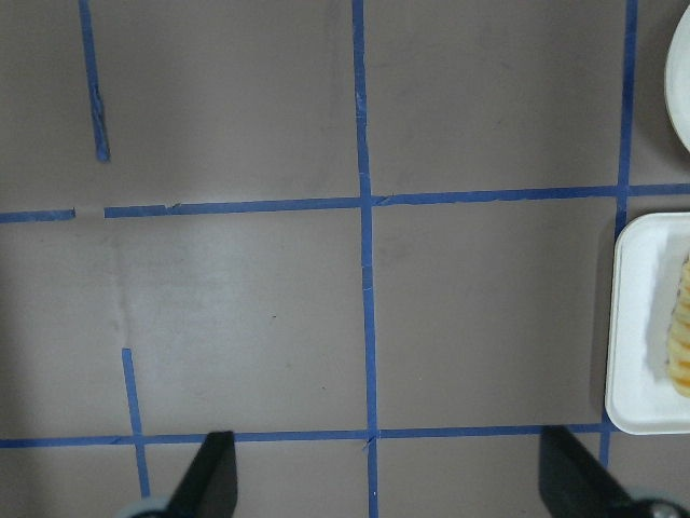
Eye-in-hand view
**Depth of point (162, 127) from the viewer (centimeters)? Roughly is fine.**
46 centimeters

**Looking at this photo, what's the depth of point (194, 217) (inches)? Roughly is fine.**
19 inches

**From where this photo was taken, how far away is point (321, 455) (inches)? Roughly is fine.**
21 inches

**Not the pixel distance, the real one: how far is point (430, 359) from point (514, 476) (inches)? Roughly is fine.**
6 inches

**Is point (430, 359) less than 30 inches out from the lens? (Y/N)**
Y

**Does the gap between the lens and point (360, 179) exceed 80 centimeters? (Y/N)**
N

